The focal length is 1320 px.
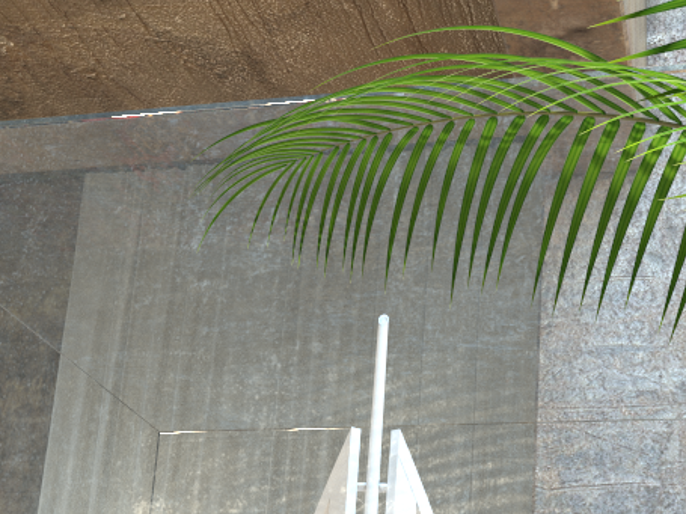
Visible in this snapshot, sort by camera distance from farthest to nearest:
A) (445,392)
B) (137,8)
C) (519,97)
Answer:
(445,392) > (137,8) > (519,97)

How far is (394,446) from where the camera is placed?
37.1 meters

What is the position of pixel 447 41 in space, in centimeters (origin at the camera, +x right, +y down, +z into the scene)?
(36, -72, 474)

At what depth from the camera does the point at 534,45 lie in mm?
3812

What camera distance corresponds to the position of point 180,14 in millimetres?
4753

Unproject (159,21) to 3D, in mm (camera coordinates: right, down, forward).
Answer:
(-615, -773, 4801)

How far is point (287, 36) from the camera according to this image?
4808mm

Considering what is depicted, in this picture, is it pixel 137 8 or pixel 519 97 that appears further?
pixel 137 8

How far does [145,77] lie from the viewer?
5.11 meters

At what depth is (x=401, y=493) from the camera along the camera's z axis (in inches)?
1428

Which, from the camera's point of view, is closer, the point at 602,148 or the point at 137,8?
the point at 602,148

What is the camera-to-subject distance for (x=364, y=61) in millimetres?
4888

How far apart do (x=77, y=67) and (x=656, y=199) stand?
4.72m

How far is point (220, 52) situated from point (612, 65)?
15.0 ft

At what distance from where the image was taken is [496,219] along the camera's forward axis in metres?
0.57

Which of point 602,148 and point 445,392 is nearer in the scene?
point 602,148

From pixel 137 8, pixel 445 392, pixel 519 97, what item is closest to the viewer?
pixel 519 97

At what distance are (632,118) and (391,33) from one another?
4306 mm

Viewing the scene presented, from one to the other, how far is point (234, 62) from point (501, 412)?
194 feet

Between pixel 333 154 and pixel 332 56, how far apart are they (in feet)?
14.3

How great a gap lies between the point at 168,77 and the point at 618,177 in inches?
184

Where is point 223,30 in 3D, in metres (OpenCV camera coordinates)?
(-0.40, -0.75, 4.81)

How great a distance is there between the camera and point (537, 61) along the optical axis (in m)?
0.46
